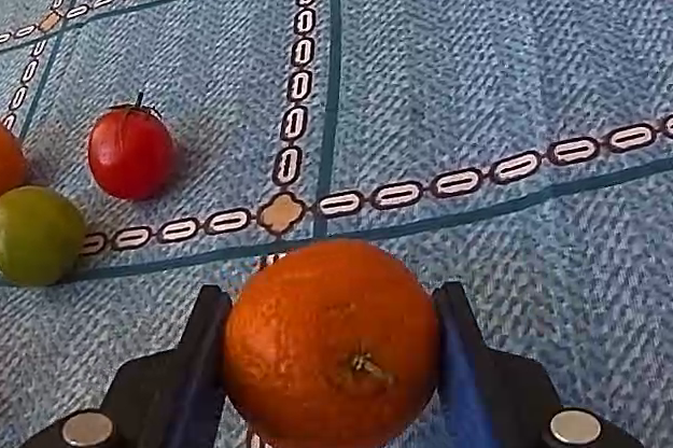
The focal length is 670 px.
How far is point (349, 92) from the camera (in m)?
0.203
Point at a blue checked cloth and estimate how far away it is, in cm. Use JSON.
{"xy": [627, 23], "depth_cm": 18.5}
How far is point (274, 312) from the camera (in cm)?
10.0
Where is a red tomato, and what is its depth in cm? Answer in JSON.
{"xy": [130, 149], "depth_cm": 18.6}
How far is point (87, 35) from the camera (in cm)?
27.1
